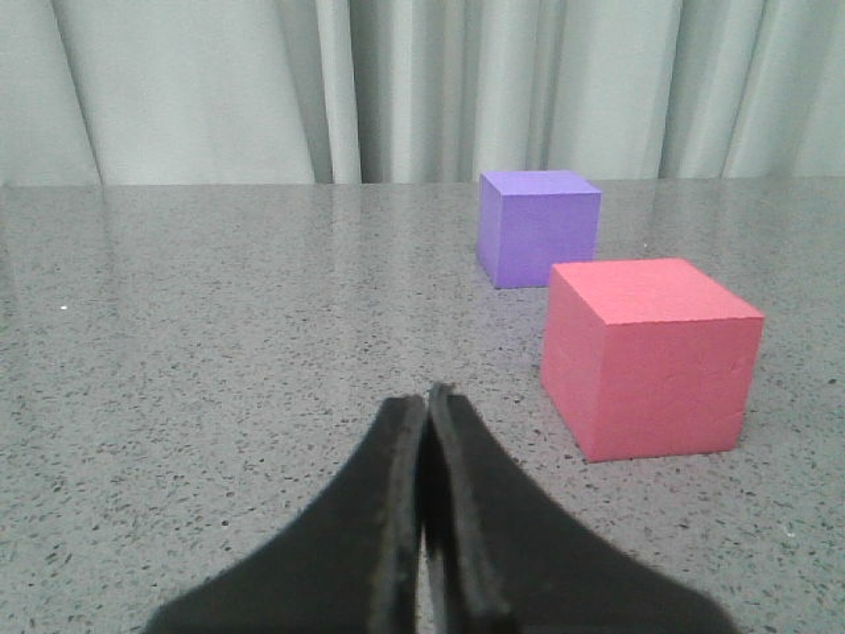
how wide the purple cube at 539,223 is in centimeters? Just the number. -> 7.8
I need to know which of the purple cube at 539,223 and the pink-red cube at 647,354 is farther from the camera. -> purple cube
